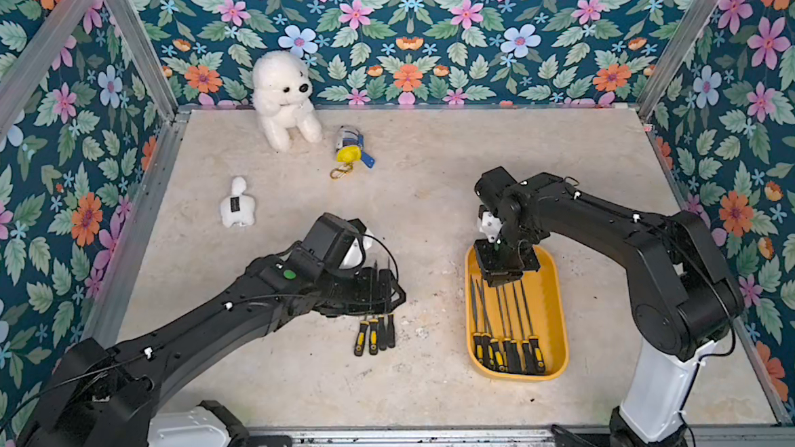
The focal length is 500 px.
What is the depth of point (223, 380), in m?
0.83
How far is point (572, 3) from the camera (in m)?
1.05
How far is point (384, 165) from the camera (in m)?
1.12
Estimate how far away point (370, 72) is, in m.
1.19
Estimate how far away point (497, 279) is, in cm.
84.1
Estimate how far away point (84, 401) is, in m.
0.47
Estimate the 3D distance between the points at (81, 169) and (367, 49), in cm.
63.3
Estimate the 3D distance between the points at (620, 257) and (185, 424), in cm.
53.3
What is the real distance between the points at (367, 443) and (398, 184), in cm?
50.2
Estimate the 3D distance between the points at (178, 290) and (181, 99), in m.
0.53
